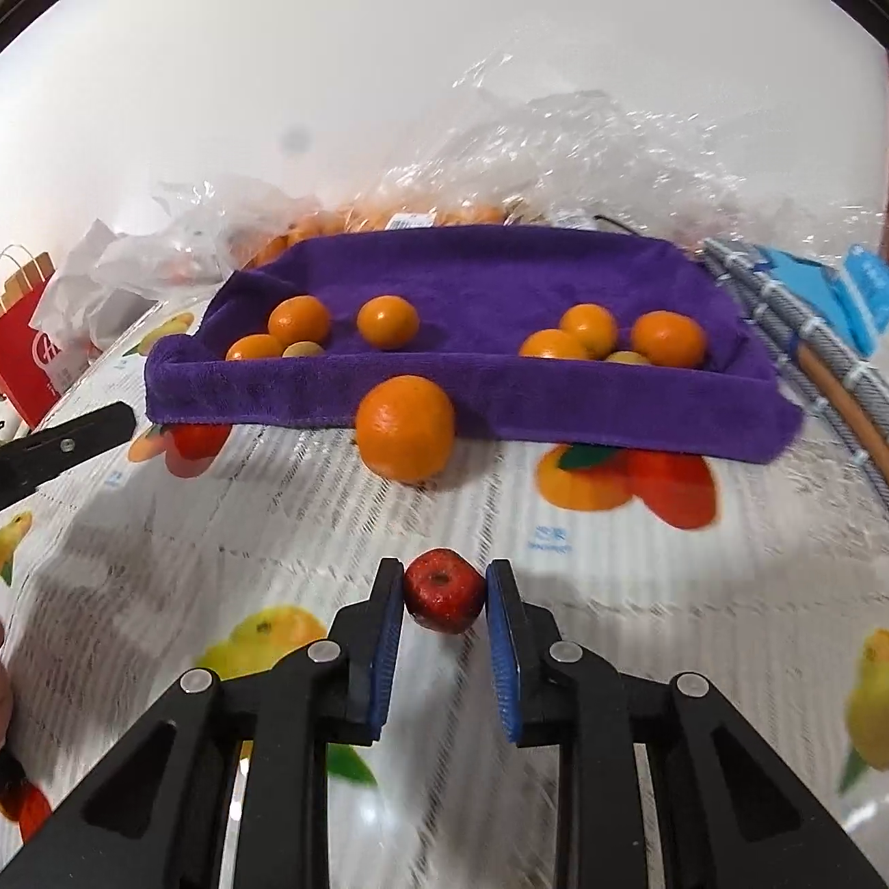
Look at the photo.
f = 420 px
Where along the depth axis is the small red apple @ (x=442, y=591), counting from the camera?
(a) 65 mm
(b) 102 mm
b

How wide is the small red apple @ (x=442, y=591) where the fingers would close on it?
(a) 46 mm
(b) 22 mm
b

